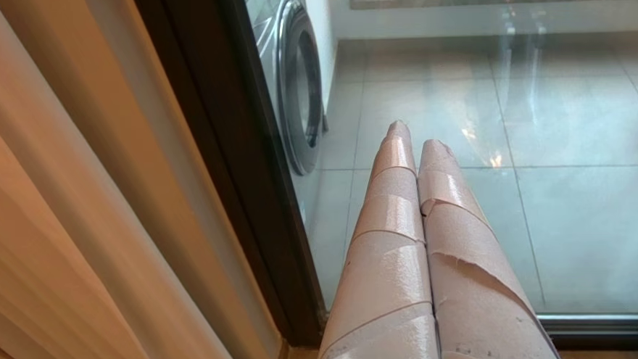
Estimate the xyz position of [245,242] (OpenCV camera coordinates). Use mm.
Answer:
(-136, 119, 900)

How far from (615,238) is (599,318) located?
352 millimetres

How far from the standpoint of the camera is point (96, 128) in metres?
0.603

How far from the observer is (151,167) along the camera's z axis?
646 mm

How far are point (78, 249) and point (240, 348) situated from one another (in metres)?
0.566

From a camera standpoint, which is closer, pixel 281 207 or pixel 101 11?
pixel 101 11

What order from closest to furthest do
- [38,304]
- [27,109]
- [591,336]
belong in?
[27,109]
[38,304]
[591,336]

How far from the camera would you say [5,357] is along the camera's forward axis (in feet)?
2.932

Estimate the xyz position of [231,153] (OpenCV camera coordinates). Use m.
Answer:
(-0.130, -0.038, 0.733)

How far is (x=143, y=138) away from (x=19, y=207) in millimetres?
148

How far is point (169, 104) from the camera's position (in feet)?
2.113

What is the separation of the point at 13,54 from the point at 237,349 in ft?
2.621

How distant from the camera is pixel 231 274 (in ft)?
2.813

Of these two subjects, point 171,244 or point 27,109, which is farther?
point 171,244

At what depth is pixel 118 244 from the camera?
1.932ft

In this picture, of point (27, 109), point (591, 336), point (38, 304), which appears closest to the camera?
point (27, 109)

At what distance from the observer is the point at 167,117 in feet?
2.098

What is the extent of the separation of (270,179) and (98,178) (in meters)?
0.289

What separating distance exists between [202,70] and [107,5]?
134 mm

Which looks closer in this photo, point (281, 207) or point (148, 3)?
point (148, 3)

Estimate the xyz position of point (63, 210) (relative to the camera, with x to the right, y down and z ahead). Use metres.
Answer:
(-0.270, 0.034, 0.530)

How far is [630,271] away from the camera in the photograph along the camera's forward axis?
957 mm

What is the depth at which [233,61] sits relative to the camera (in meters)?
0.611
